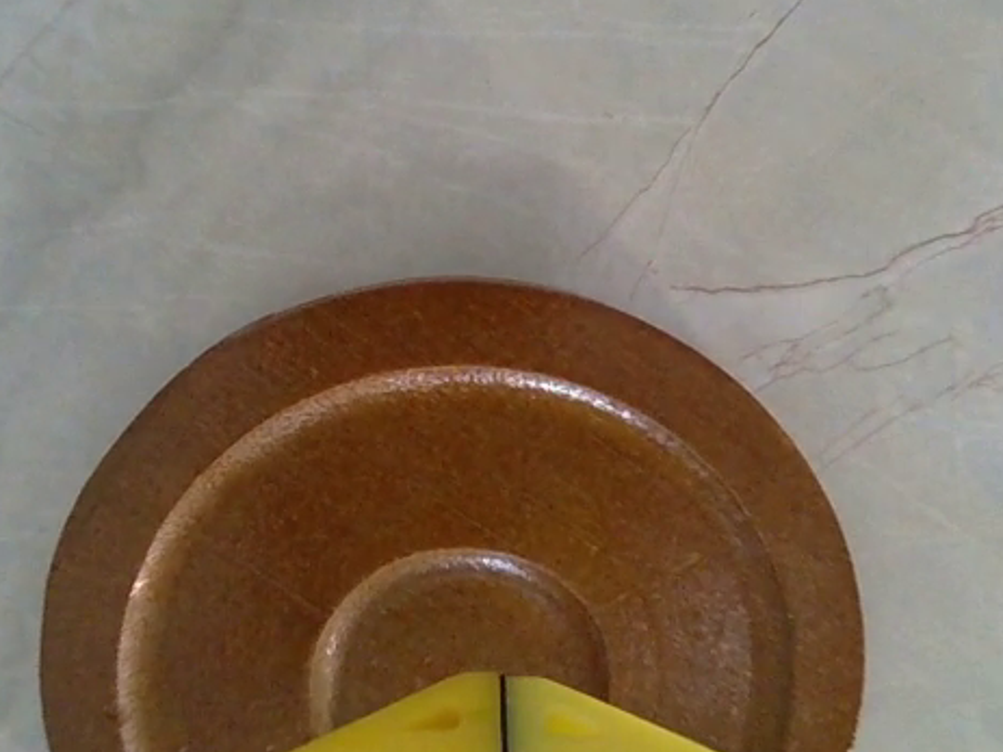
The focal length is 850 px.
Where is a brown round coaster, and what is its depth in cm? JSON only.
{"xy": [410, 484], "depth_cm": 11.3}
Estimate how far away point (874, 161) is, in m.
0.113
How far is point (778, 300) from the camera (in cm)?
11.6
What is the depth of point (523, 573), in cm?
11.7
